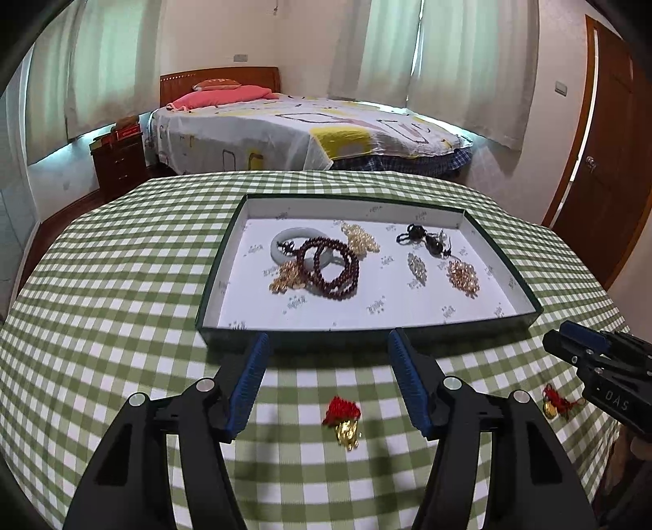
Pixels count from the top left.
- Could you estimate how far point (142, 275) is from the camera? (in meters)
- Around 0.223 m.
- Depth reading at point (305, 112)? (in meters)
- Around 0.809 m.
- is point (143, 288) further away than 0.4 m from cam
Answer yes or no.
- No.
